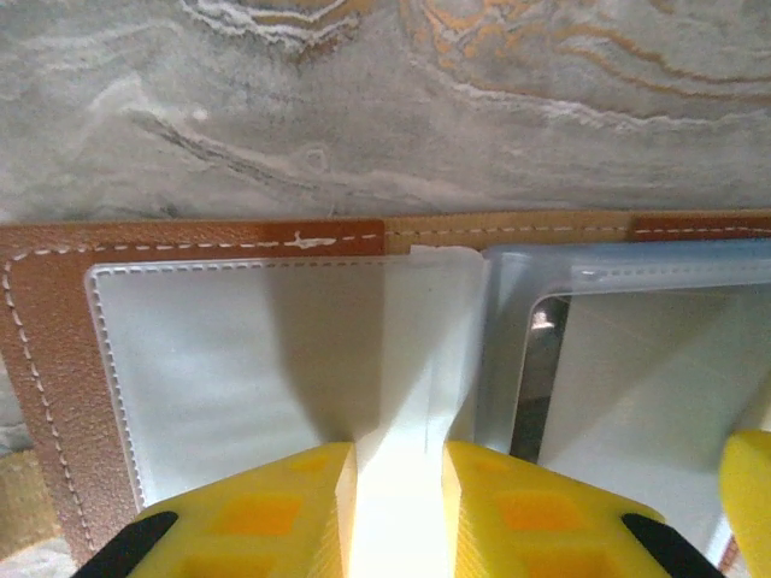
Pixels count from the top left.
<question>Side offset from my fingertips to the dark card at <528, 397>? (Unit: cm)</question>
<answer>Right: 2.5 centimeters.</answer>
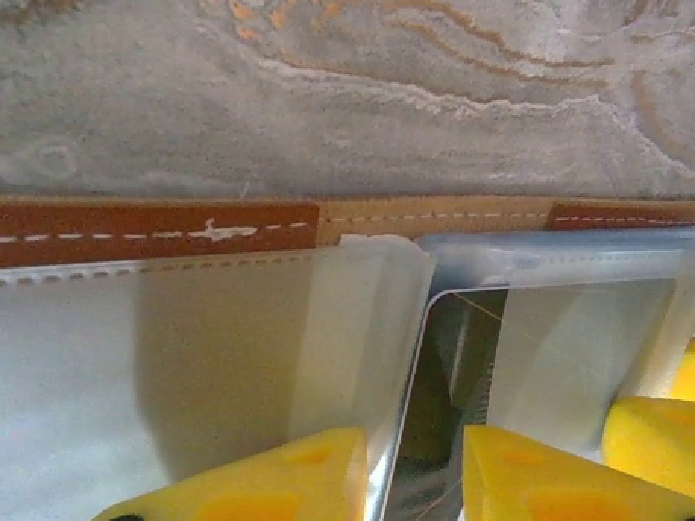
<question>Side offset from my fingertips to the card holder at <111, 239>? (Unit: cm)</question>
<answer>Left: 3.3 centimeters.</answer>
